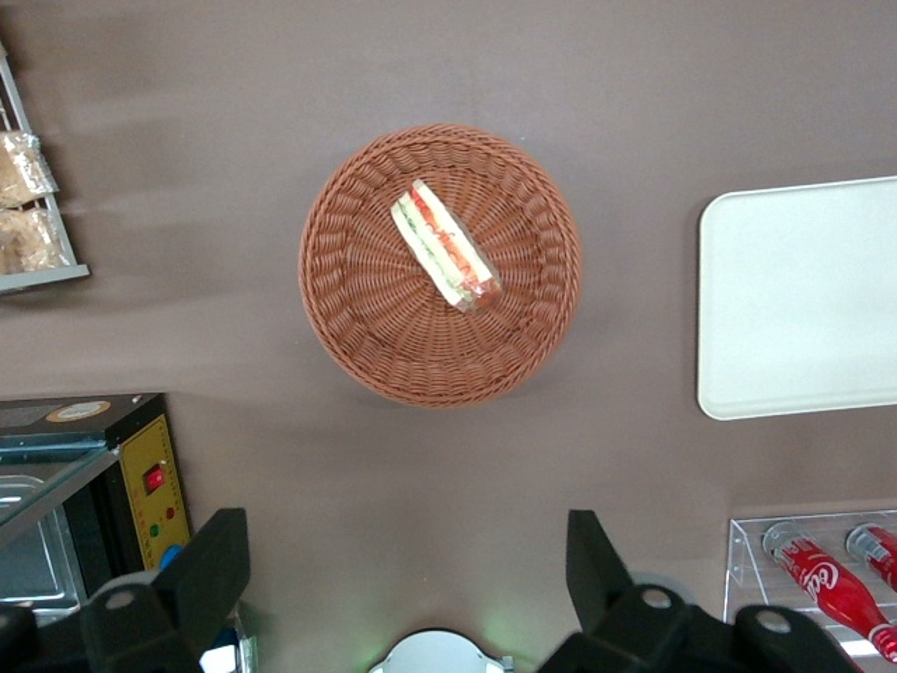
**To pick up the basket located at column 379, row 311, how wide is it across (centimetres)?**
roughly 28.9 cm

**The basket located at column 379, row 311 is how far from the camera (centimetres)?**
Approximately 62.0 cm.

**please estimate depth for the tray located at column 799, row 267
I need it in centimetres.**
Around 61.1 cm.

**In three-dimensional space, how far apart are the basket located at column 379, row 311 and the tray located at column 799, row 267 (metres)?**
It's about 0.479 m.

